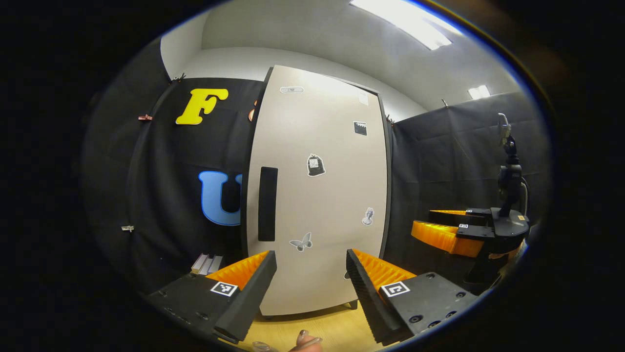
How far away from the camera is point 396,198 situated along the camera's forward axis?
1225mm

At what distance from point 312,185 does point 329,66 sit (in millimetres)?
1592

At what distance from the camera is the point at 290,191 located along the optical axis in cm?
32.9

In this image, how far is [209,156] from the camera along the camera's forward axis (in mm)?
674

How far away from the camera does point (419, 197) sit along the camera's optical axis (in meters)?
1.089

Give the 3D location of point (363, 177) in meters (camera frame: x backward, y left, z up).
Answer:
(-0.378, -0.130, 0.002)

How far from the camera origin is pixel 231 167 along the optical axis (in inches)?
28.12

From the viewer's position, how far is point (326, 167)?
35.6cm

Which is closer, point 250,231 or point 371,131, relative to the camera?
point 250,231

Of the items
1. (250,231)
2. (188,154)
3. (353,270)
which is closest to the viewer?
(353,270)

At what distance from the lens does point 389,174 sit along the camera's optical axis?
1.303 feet

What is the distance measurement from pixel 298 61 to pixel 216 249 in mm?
1771

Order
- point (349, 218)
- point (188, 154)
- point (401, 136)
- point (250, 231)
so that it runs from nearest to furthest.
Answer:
1. point (250, 231)
2. point (349, 218)
3. point (188, 154)
4. point (401, 136)

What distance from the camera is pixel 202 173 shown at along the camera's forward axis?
64.7 centimetres

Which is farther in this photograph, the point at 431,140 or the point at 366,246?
the point at 431,140

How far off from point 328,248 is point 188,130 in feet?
3.028

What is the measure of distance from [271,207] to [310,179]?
109 millimetres

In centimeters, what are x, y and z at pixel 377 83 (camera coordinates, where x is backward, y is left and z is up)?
(-146.6, -81.6, 133.3)

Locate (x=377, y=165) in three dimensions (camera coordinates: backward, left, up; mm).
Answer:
(-393, -178, 38)

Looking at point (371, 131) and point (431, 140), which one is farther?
point (431, 140)

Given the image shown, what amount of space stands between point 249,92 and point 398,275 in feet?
3.692

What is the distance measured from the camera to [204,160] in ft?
2.168

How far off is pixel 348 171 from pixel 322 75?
363mm
